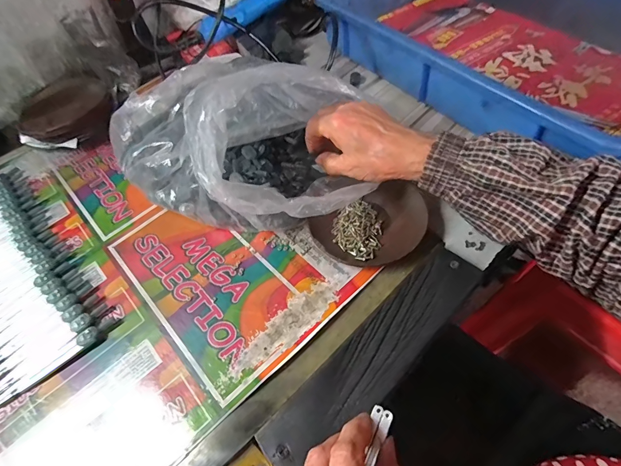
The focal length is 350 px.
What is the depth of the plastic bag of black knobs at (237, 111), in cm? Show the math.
Edges: (133, 184), (377, 184)
Physical size ≈ 25.0 cm
Apparent size = 377 − 133 = 244 px
Distance = focal length × physical size ÷ apparent size = 350 × 25.0 ÷ 244 = 35.9 cm
